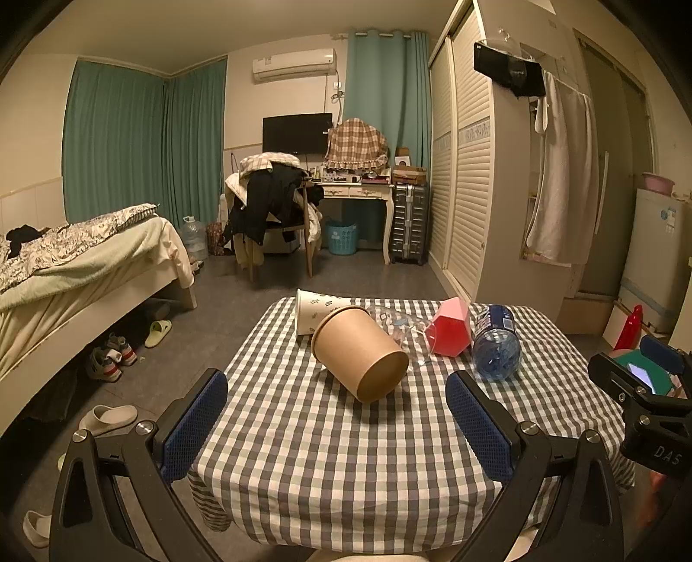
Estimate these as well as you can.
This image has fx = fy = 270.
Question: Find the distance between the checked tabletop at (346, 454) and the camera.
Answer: Maybe 0.22 meters.

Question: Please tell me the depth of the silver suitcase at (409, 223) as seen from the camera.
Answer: Depth: 2.10 meters.

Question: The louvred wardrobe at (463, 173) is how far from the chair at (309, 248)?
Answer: ~1.18 meters

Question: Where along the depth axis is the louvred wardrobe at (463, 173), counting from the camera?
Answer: Around 1.45 meters.

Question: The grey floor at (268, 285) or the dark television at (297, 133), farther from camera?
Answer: It would be the dark television.

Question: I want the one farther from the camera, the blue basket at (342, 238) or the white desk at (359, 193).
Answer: The blue basket, by depth.

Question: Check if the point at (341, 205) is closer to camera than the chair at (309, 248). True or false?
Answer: false

